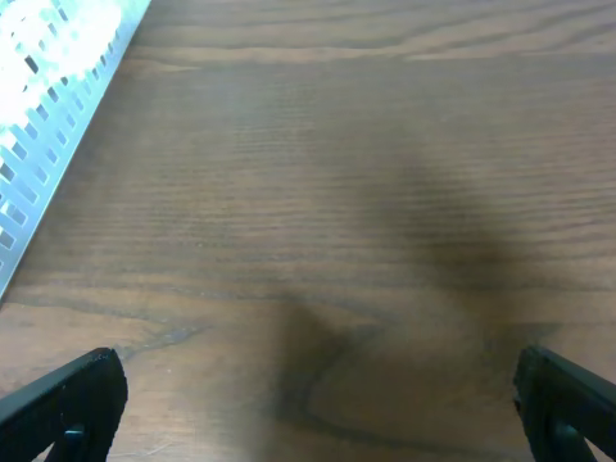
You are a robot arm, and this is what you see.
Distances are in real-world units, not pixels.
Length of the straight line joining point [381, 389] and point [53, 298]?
~0.164 metres
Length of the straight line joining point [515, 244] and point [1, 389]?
~0.248 metres
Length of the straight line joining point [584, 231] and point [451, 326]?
~0.087 metres
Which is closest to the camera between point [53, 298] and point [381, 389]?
point [381, 389]
